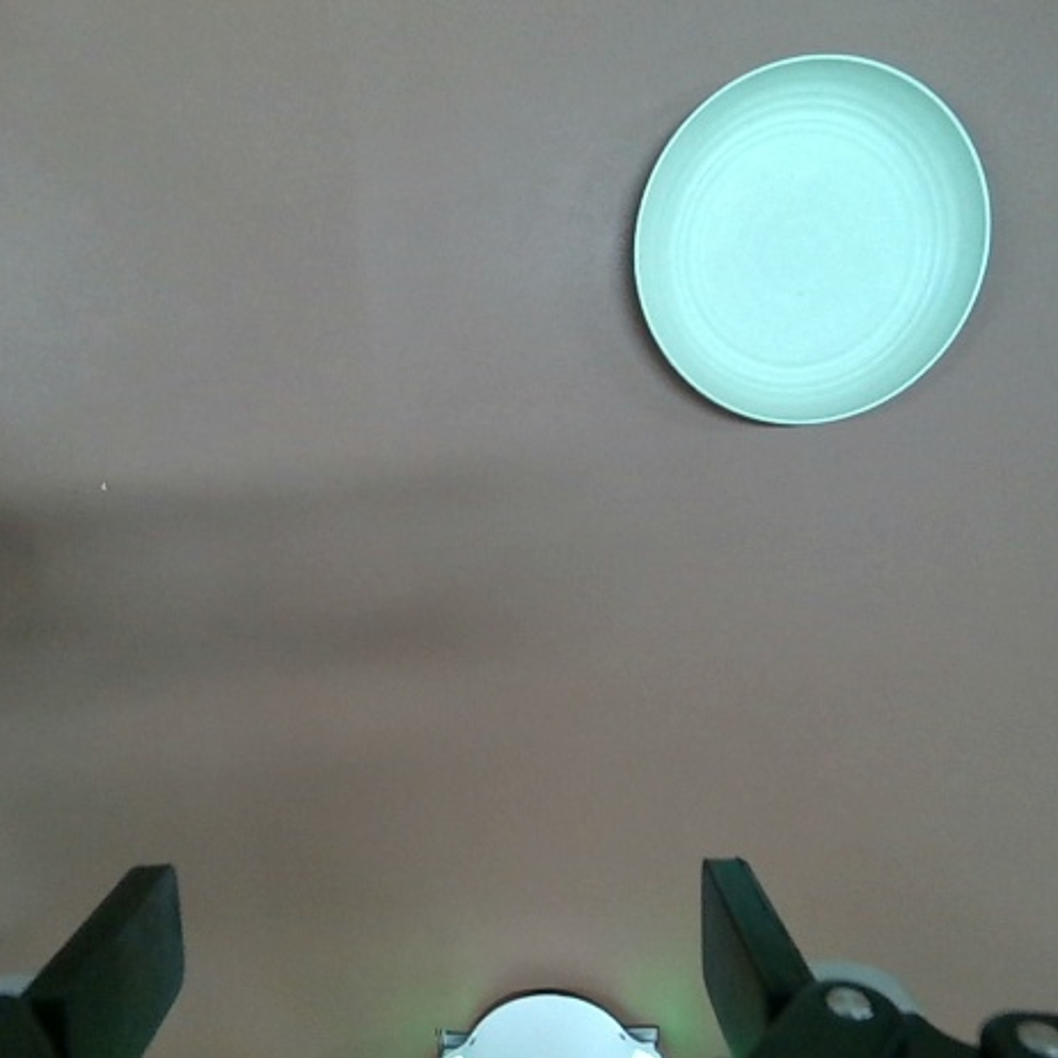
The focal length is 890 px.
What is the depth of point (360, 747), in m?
0.681
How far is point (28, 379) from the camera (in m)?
0.623
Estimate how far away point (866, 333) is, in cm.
58.4
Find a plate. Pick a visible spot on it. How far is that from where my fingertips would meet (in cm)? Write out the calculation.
Where the fingertips would meet: at (441, 875), depth: about 16.4 cm
Plate: at (811, 246), depth: about 57.4 cm
Forward = object depth - fingertip depth = 57.4 - 16.4 = 41.0 cm
Right of the fingertips: about 21.4 cm
Down from the fingertips: about -26.0 cm
Distance = sqrt(forward^2 + right^2 + down^2) = sqrt(41.0^2 + 21.4^2 + (-26.0)^2) = 53.1 cm
